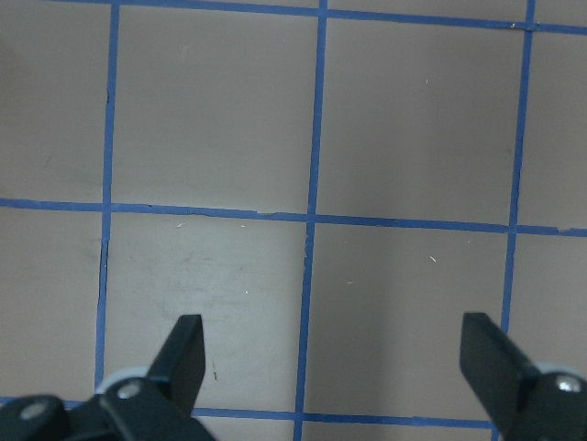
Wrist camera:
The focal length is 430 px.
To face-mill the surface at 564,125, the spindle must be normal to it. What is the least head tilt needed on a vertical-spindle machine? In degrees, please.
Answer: 0°
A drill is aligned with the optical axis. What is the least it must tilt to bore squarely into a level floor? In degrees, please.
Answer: 2°
